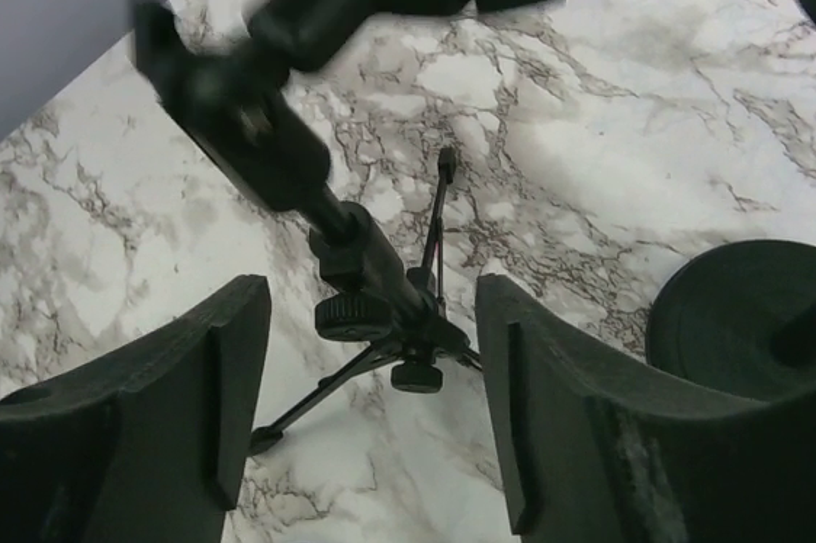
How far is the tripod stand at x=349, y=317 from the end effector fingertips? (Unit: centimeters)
1.5 centimeters
